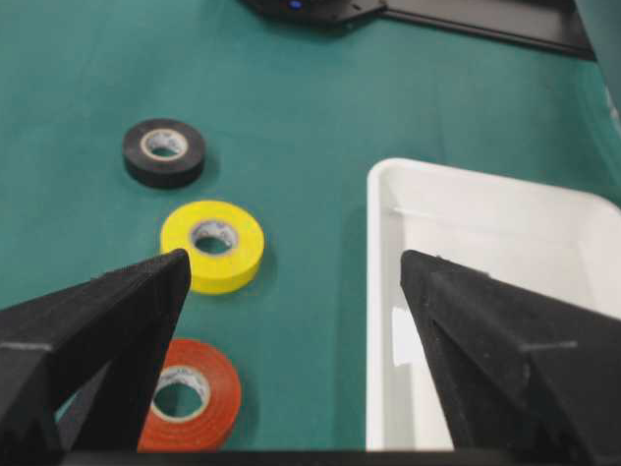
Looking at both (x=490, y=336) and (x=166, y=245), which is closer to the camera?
(x=490, y=336)

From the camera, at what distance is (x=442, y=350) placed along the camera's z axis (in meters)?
0.13

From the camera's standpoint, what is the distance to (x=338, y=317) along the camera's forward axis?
1.505 ft

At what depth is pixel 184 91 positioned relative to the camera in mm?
598

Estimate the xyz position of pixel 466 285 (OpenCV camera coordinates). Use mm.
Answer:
(29, 10, 117)

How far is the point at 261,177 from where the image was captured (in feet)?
1.78

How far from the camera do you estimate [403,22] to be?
2.503 ft

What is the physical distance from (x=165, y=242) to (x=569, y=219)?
0.34m

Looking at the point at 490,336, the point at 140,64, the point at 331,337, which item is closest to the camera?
the point at 490,336

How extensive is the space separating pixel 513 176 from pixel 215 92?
294 mm

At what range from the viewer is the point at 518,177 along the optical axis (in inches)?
23.91

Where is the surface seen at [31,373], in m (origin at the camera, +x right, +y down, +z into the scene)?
(-0.036, 0.018, 0.081)

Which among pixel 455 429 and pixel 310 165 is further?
pixel 310 165

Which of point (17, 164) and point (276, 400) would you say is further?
point (17, 164)

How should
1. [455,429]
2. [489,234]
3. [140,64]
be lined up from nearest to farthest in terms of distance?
1. [455,429]
2. [489,234]
3. [140,64]

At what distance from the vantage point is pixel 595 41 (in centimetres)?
74.1

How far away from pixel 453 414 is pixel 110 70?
556 mm

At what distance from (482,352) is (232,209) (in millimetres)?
393

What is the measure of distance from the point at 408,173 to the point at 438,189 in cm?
3.0

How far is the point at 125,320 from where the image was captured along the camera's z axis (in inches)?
4.41

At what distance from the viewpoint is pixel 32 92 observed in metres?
0.56

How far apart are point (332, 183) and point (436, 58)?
0.26 meters

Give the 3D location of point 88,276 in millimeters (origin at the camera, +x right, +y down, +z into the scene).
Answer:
(-154, 30, 441)
